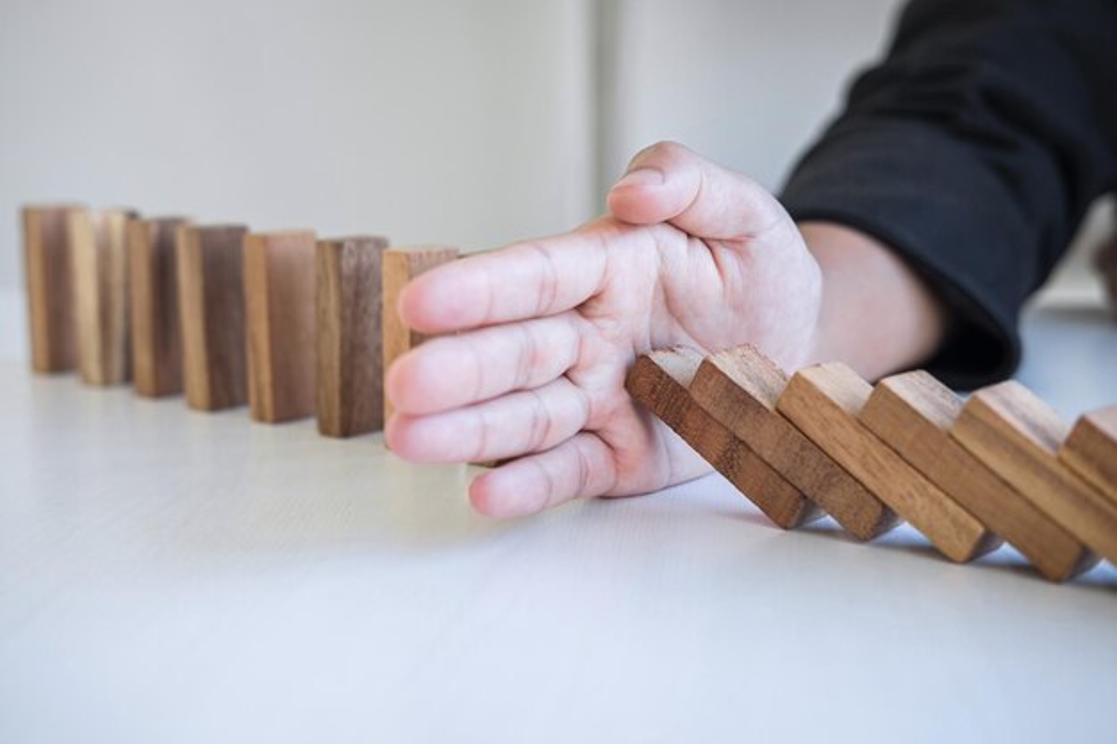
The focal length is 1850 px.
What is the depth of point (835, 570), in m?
0.500
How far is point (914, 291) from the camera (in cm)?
70.1
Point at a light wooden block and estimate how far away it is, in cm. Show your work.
Location: (877, 461)
Opposite edges: (793, 377), (976, 555)
Size in the image = sqrt((976 - 793)^2 + (555 - 377)^2) = 255 px
True size: about 7.0 cm
Distance from the camera = focal length * true size / size in the image = 1850 * 7.0 / 255 = 50.8 cm
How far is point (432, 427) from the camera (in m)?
0.485
